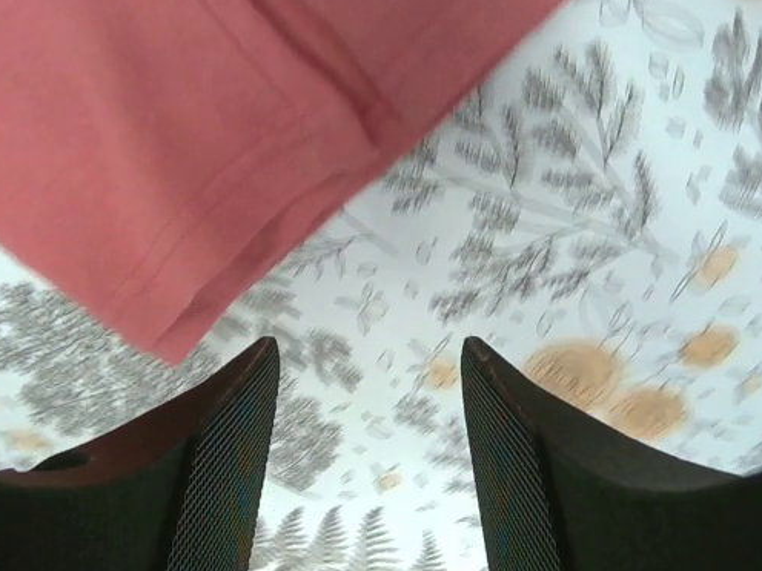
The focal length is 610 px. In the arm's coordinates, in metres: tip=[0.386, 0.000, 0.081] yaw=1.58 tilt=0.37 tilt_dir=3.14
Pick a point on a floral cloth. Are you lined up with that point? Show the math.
Floral cloth: pixel (635, 212)
Spot straight below the gripper: (369, 231)
Offset right in the image ~ 0.091 m
Offset up in the image ~ 0.007 m
Image right, in the arm's axes = (cos(yaw), sin(yaw)) = (cos(1.58), sin(1.58)) = (-0.009, 1.000)
Image up, in the arm's axes = (-sin(yaw), cos(yaw)) = (-1.000, -0.009)
Move = offset right * image right + offset up * image up = 0.091 * (-0.009, 1.000) + 0.007 * (-1.000, -0.009) = (-0.008, 0.091) m
Goal = tip + move = (0.386, 0.000) + (-0.008, 0.091) = (0.378, 0.091) m
Length of the move = sqrt((-0.008)**2 + 0.091**2) = 0.091 m
Lined up (within 0.02 m)? 0.091 >= 0.02, so no
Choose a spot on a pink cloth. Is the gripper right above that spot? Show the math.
Pink cloth: pixel (149, 88)
Spot straight below the gripper: (369, 231)
Offset right in the image ~ -0.068 m
Offset up in the image ~ 0.050 m
Image right, in the arm's axes = (cos(yaw), sin(yaw)) = (cos(1.58), sin(1.58)) = (-0.009, 1.000)
Image up, in the arm's axes = (-sin(yaw), cos(yaw)) = (-1.000, -0.009)
Move = offset right * image right + offset up * image up = -0.068 * (-0.009, 1.000) + 0.050 * (-1.000, -0.009) = (-0.049, -0.068) m
Goal = tip + move = (0.386, 0.000) + (-0.049, -0.068) = (0.337, -0.068) m
Length of the move = sqrt((-0.049)**2 + (-0.068)**2) = 0.084 m
Lined up (within 0.02 m)? 0.084 >= 0.02, so no
